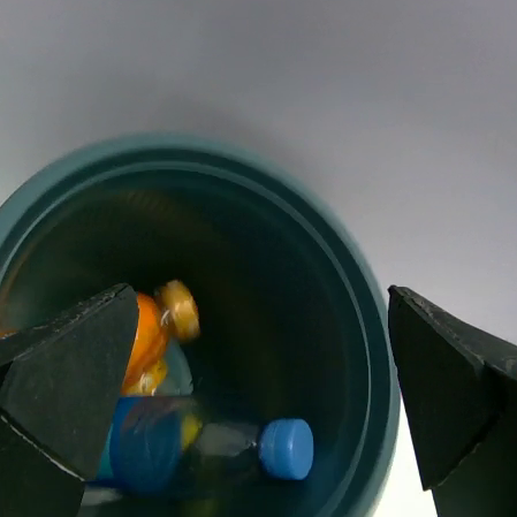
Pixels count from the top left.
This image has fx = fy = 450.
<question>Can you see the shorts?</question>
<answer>no</answer>
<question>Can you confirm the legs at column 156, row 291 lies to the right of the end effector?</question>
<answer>I can't find the legs in this picture.</answer>
